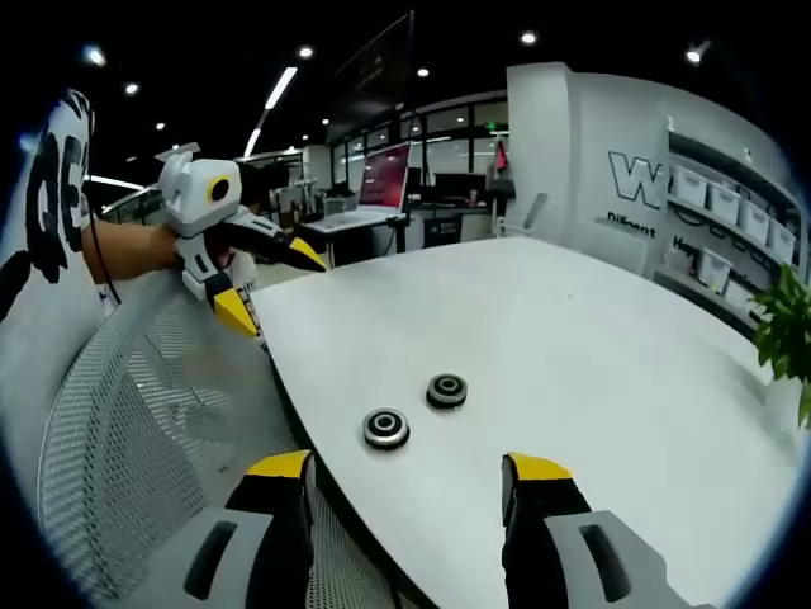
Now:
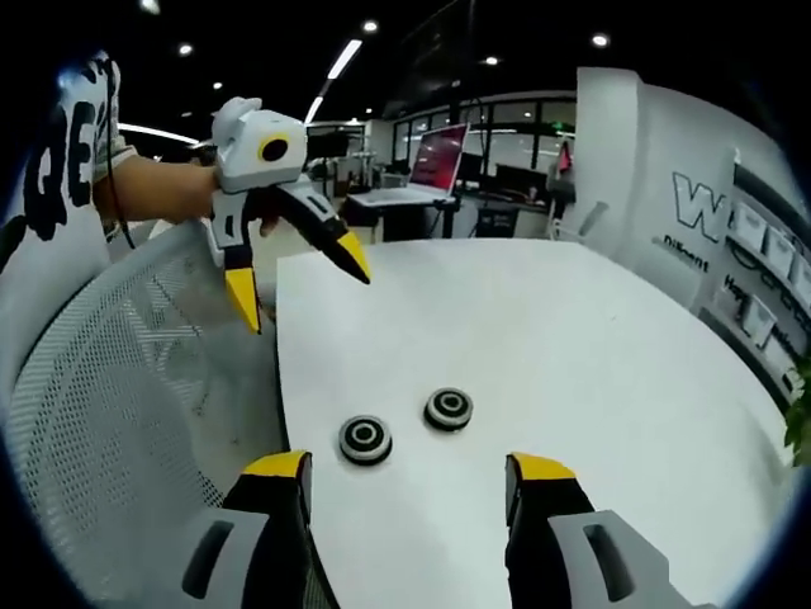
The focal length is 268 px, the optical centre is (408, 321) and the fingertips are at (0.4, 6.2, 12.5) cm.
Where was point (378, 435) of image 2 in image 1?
[397, 422]
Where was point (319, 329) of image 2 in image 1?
[309, 345]
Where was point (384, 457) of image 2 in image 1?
[405, 440]
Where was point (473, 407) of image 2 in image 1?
[467, 386]
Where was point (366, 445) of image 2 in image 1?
[388, 432]
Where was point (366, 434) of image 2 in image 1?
[387, 423]
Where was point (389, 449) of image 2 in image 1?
[408, 432]
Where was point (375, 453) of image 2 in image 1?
[397, 437]
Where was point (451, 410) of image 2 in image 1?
[450, 390]
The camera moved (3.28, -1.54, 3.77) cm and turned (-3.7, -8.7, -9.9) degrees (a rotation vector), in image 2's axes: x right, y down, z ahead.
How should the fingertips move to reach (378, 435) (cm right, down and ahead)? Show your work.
Match in image 1: (397, 422)
Lens distortion: small
Without the rotation = (397, 422) rotated by (3.7, 8.7, 9.9) degrees = (422, 403)
Parallax in x = 422 - 378 = 44 px
Pixels from centre = 422 - 408 = 14 px
Depth = (focal length * move right - pixels from centre * move ahead) / parallax = (268 * 3.28 - 14 * 3.77) / 44 = (879.04 - 52.78) / 44 = 826.26 / 44 = 18.8 cm
Right of the camera: about -2.3 cm
Down from the camera: about 8.6 cm
From the fingertips = (right, down, depth) - fingertips = (-2.3, 8.6, 18.8) - (0.4, 6.2, 12.5) = (-2.7, 2.4, 6.3) cm
Between the fingers? no
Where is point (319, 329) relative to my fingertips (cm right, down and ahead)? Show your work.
Match in image 1: (309, 345)
Lens distortion: small
Without the rotation = (309, 345) rotated by (3.7, 8.7, 9.9) degrees = (352, 314)
Parallax in x = 352 - 319 = 33 px
Pixels from centre = 352 - 408 = -56 px
Depth = (focal length * move right - pixels from centre * move ahead) / parallax = (268 * 3.28 - (-56) * 3.77) / 33 = (879.04 - (-211.12)) / 33 = 1090.16 / 33 = 33.0 cm
Right of the camera: about -11.4 cm
Down from the camera: about 1.0 cm
From the fingertips = (right, down, depth) - fingertips = (-11.4, 1.0, 33.0) - (0.4, 6.2, 12.5) = (-11.8, -5.2, 20.5) cm
Between the fingers? no
